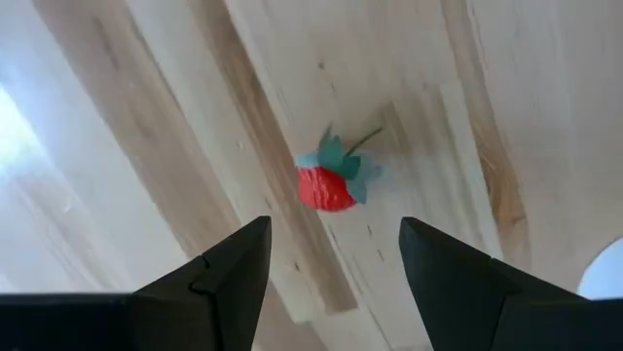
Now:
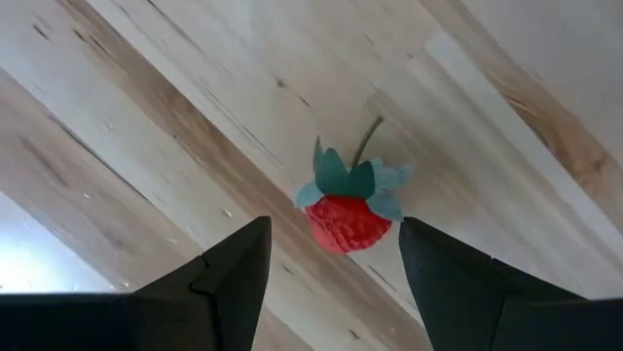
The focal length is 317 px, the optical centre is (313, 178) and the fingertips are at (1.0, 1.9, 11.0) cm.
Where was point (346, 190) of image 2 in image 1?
[335, 169]
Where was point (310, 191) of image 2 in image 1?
[309, 159]
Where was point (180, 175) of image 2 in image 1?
[216, 104]
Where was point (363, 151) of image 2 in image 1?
[359, 147]
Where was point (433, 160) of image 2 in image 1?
[407, 171]
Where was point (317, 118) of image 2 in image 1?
[337, 103]
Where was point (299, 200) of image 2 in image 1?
[299, 161]
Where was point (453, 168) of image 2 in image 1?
[418, 182]
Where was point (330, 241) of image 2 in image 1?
[309, 197]
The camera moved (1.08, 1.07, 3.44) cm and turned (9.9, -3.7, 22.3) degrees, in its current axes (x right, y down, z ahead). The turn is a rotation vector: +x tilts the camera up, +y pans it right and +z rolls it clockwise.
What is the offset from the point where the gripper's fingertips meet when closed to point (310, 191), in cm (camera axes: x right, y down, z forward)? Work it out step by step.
In image 1: (309, 159)
Lens distortion: small
Without the rotation = (309, 159) rotated by (-9.9, 3.7, -22.3) degrees = (333, 212)
Disparity in x = 333 - 310 = 23 px
Pixels from centre = 333 - 313 = 20 px
Depth = (focal length * move right - pixels from centre * move ahead) / disparity = (317 * 1.08 - 20 * 3.44) / 23 = (342.36 - 68.8) / 23 = 273.56 / 23 = 11.9 cm
Right of the camera = (x - centre x) * depth / focal length = (310 - 313) * 11.9 / 317 = -0.1 cm
Down from the camera = (y - centre y) * depth / focal length = (191 - 178) * 11.9 / 317 = 0.5 cm
From the fingertips = (right, down, depth) - fingertips = (-0.1, 0.5, 11.9) - (1.0, 1.9, 11.0) = (-1.1, -1.4, 0.9) cm
Would closing now pinch that exact spot? maybe
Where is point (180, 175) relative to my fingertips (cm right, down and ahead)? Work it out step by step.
In image 1: (216, 104)
Lens distortion: small
Without the rotation = (216, 104) rotated by (-9.9, 3.7, -22.3) degrees = (229, 196)
Disparity in x = 229 - 180 = 49 px
Pixels from centre = 229 - 313 = -84 px
Depth = (focal length * move right - pixels from centre * move ahead) / disparity = (317 * 1.08 - (-84) * 3.44) / 49 = (342.36 - (-288.96)) / 49 = 631.32 / 49 = 12.9 cm
Right of the camera = (x - centre x) * depth / focal length = (180 - 313) * 12.9 / 317 = -5.4 cm
Down from the camera = (y - centre y) * depth / focal length = (175 - 178) * 12.9 / 317 = -0.1 cm
From the fingertips = (right, down, depth) - fingertips = (-5.4, -0.1, 12.9) - (1.0, 1.9, 11.0) = (-6.4, -2.0, 1.9) cm
Would closing now pinch that exact spot? no
